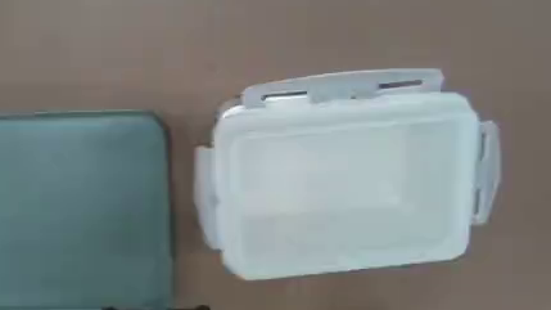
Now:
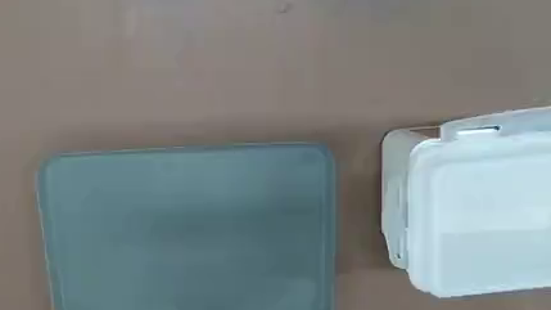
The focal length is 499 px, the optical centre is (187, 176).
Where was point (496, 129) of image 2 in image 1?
[305, 95]
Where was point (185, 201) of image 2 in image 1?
[7, 175]
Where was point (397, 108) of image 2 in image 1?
[233, 76]
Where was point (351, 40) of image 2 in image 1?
out of view
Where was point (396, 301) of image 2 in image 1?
[243, 284]
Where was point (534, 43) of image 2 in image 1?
[376, 6]
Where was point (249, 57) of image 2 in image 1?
[68, 16]
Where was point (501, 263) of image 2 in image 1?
[328, 243]
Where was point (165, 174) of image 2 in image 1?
out of view
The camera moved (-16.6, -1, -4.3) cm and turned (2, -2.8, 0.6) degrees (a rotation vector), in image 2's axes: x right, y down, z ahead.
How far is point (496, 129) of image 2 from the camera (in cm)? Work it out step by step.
In image 1: (305, 95)
Lens distortion: small
Without the rotation = (305, 95) rotated by (-2, 2.8, -0.6) degrees = (330, 111)
Shift in x = 330 - 496 = -166 px
Pixels from centre = 330 - 187 = 143 px
Depth = (focal length * move right - pixels from centre * move ahead) / shift = (499 * (-16.6) - 143 * (-4.3)) / (-166) = (-8283.4 - (-614.9)) / (-166) = -7668.5 / (-166) = 46.2 cm
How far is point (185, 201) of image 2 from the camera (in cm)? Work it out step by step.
In image 1: (7, 175)
Lens distortion: small
Without the rotation = (7, 175) rotated by (-2, 2.8, -0.6) degrees = (34, 194)
Shift in x = 34 - 185 = -151 px
Pixels from centre = 34 - 187 = -153 px
Depth = (focal length * move right - pixels from centre * move ahead) / shift = (499 * (-16.6) - (-153) * (-4.3)) / (-151) = (-8283.4 - 657.9) / (-151) = -8941.3 / (-151) = 59.2 cm
